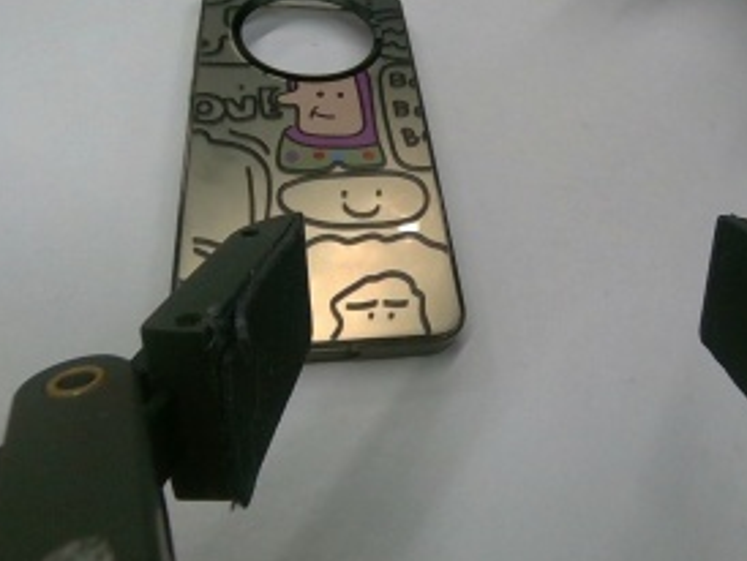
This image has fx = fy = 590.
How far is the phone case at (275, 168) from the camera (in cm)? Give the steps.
Physical size ≈ 7.8 cm
Edges: (187, 162), (438, 180)
Apparent size = √((438 − 187)² + (180 − 162)²) = 252 px
Distance = focal length × physical size / apparent size = 590 × 7.8 / 252 = 18.3 cm
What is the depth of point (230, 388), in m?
0.070
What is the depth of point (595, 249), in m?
0.206
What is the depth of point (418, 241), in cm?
17.9
